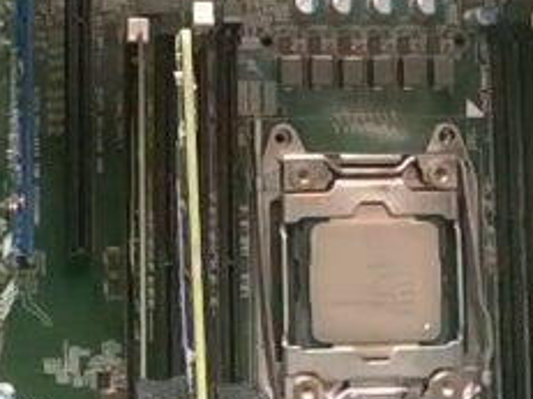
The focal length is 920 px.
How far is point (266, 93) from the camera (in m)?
0.307
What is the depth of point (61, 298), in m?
0.299
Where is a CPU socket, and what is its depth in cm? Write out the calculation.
Pixel: (368, 294)
Endpoints: (256, 282), (482, 275)
Size in the image = √((482 − 256)² + (282 − 275)²) = 226 px
True size ≈ 7.6 cm
Distance from the camera = focal length × true size / size in the image = 920 × 7.6 / 226 = 30.9 cm
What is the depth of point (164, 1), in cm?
30.3
